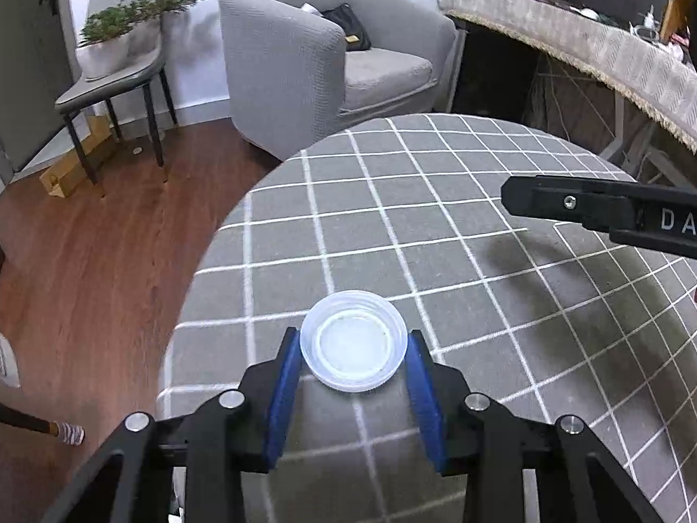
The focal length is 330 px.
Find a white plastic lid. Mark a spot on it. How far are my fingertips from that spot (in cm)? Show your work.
Where the fingertips would meet: at (352, 339), depth ≈ 13.1 cm
White plastic lid: at (354, 340), depth ≈ 12.8 cm
Forward = object depth - fingertip depth = 12.8 - 13.1 = -0.3 cm
Right of the fingertips ≈ 0.1 cm
Down from the fingertips ≈ 0.0 cm
Straight-line distance = √(forward² + right² + down²) = √((-0.3)² + 0.1² + 0.0²) = 0.3 cm
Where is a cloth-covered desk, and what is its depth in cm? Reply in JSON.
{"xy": [597, 55], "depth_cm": 62.2}
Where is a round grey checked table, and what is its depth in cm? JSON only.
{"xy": [409, 200], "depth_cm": 21.0}
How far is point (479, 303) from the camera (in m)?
0.158
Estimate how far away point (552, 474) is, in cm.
5.6
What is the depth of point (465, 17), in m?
1.120
